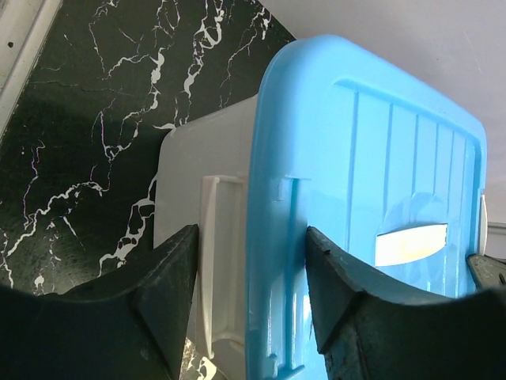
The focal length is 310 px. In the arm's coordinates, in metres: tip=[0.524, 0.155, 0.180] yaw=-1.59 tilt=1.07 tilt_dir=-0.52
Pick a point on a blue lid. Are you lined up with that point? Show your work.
Blue lid: pixel (364, 154)
Spot straight below the gripper: (250, 232)
Gap right in the image: about 0.078 m
Gap up in the image: about 0.045 m
Image right, in the arm's axes = (cos(yaw), sin(yaw)) = (cos(-1.59), sin(-1.59)) = (-0.019, -1.000)
Image up, in the arm's axes = (-sin(yaw), cos(yaw)) = (1.000, -0.019)
Move = gap right * image right + gap up * image up = 0.078 * (-0.019, -1.000) + 0.045 * (1.000, -0.019) = (0.044, -0.079) m
New position = tip + move = (0.524, 0.155) + (0.044, -0.079) = (0.568, 0.076) m
Distance to move = sqrt(0.044^2 + (-0.079)^2) = 0.090 m
Lined up (within 0.02 m)? 0.090 >= 0.02, so no
